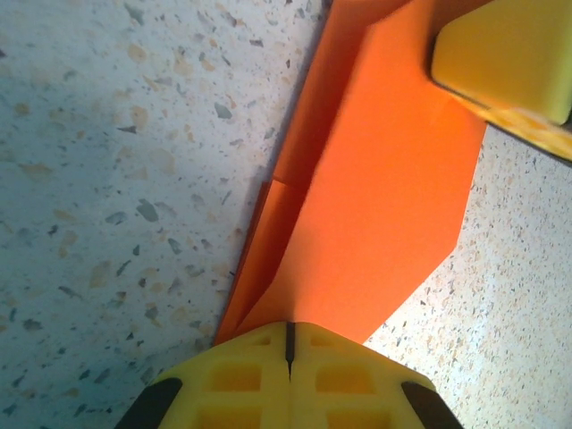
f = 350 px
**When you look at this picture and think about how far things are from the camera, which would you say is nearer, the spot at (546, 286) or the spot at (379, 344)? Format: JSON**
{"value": "spot at (379, 344)"}

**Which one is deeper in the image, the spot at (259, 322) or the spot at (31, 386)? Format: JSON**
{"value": "spot at (259, 322)"}

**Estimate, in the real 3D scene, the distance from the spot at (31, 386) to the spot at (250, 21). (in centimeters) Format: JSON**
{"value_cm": 8.4}

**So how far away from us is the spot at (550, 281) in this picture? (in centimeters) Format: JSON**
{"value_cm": 21.8}

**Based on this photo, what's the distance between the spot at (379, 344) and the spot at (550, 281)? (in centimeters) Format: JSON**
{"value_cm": 16.6}

